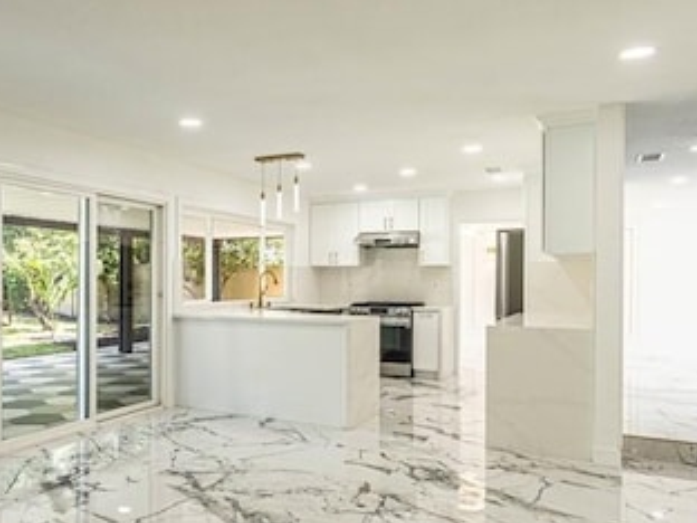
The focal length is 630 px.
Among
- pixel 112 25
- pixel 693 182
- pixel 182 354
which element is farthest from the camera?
pixel 693 182

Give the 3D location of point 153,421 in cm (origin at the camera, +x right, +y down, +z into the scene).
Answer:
(-167, 136, 512)

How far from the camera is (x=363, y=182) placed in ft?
24.4

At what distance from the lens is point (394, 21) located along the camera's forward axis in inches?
115

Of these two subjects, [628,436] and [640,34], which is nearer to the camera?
[640,34]

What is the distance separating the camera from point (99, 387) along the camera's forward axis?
511cm

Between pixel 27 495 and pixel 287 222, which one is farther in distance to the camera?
pixel 287 222

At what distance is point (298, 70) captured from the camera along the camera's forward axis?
351 cm

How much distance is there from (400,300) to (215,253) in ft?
9.63

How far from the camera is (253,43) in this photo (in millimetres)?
3093

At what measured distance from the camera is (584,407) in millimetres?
4410

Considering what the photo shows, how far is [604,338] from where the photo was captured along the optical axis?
4352mm

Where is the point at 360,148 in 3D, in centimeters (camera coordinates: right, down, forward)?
(7, -97, 560)

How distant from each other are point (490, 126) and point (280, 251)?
3673mm

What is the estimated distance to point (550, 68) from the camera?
3.63 meters

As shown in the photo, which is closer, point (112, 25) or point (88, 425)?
point (112, 25)

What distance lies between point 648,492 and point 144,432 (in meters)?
3.43

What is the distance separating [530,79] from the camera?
381 cm

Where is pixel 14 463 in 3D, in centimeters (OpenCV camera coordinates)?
(-220, 133, 385)

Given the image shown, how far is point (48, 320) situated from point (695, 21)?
4398 millimetres

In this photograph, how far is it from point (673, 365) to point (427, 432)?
191 inches

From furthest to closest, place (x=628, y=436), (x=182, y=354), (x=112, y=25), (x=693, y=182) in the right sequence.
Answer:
(x=693, y=182) → (x=182, y=354) → (x=628, y=436) → (x=112, y=25)

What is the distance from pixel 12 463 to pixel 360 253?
17.6 feet
